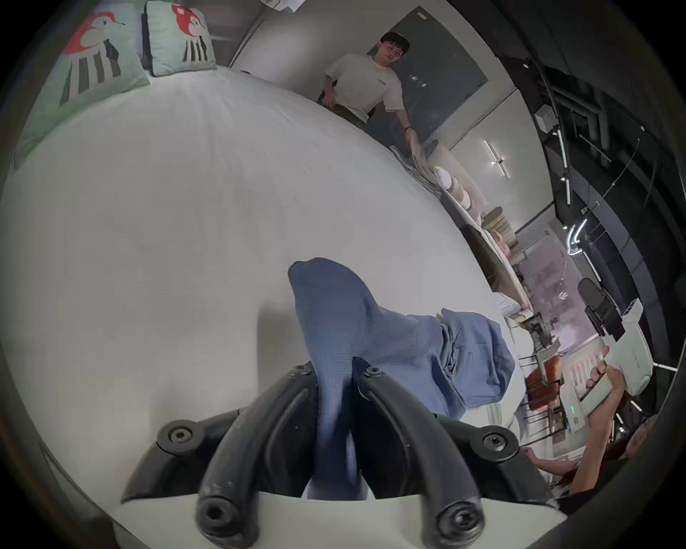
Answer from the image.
> Which has the lower depth value, the spot at pixel x=229, y=232 or the spot at pixel x=438, y=173?
The spot at pixel x=229, y=232
> how much further back is the spot at pixel x=445, y=176 compared to the spot at pixel x=217, y=181
Approximately 2232 millimeters
> The spot at pixel x=458, y=144 further away than the spot at pixel x=404, y=250? (Y/N)
Y
> is the spot at pixel x=202, y=137 closer than 90 millimeters to the camera
(Y/N)
N
> Distance between the spot at pixel x=229, y=232 and the spot at pixel x=458, y=144 please
Approximately 3544 millimeters
> What is the direct line distance between the spot at pixel x=438, y=173 and the spot at pixel x=217, y=181?
Approximately 3035 millimeters
